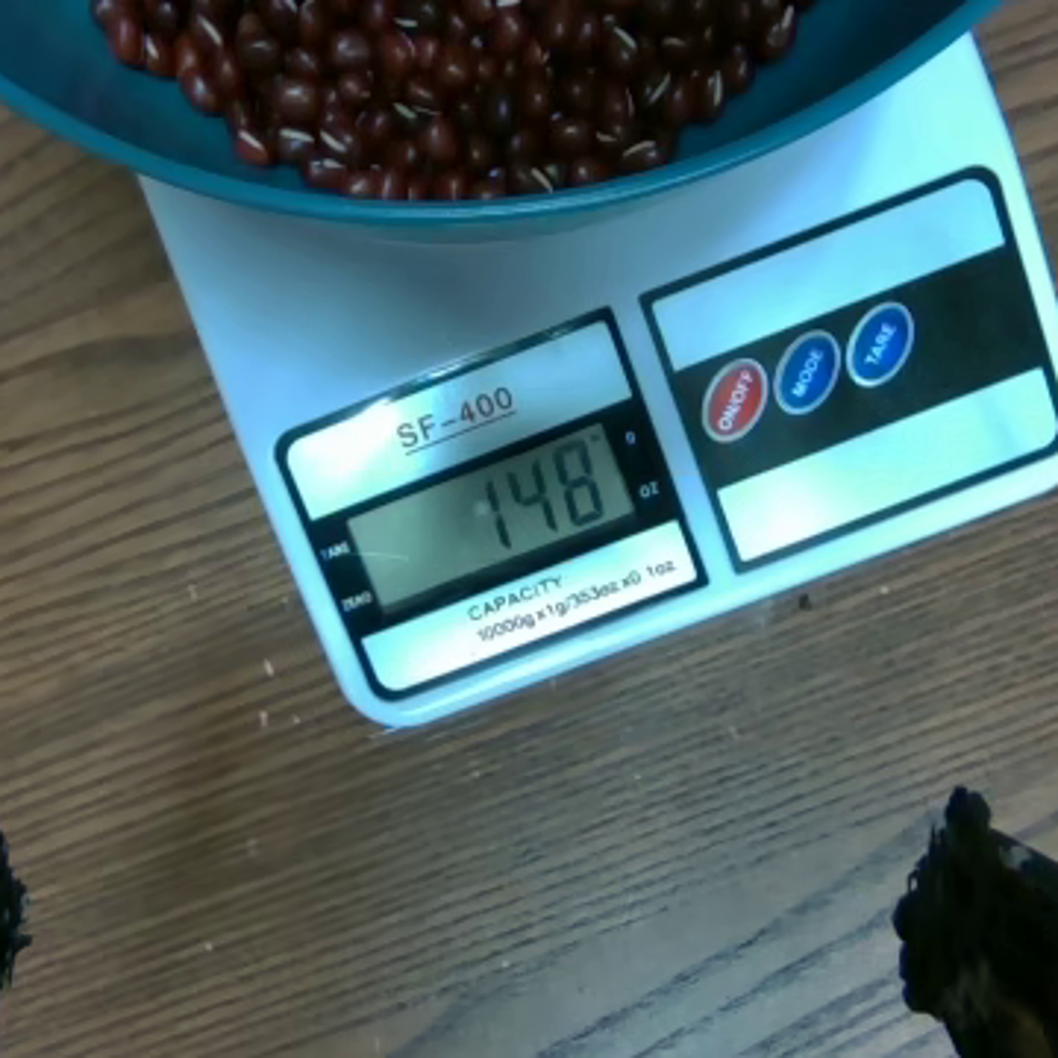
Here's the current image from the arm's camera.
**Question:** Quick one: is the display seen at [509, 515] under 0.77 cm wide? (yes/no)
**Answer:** No

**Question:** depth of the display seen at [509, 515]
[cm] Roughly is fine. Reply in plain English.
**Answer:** The depth of the display seen at [509, 515] is 18 cm.

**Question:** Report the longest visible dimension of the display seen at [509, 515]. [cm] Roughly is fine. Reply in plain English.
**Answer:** From one end to the other, the display seen at [509, 515] is roughly 5 cm.

